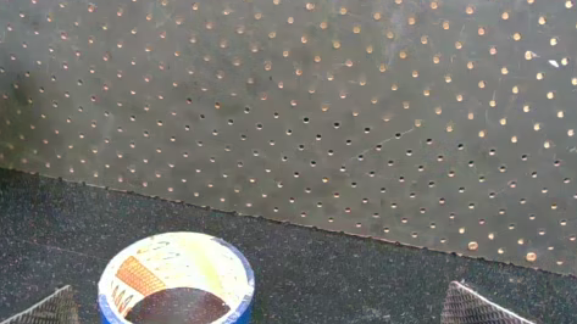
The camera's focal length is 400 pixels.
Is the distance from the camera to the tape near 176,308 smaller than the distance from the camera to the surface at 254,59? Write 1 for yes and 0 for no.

1

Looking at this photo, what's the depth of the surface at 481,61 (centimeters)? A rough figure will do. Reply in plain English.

The surface at 481,61 has a depth from the camera of 31 cm.

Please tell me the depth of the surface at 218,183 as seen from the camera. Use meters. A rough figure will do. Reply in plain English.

The camera sees the surface at 218,183 at a depth of 0.37 m.

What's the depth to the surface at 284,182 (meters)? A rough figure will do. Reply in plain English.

The depth of the surface at 284,182 is 0.36 m.

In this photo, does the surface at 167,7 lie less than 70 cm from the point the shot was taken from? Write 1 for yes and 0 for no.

1

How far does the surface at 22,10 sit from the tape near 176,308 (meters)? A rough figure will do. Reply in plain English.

The vector from the tape near 176,308 to the surface at 22,10 has a length of 0.28 m.

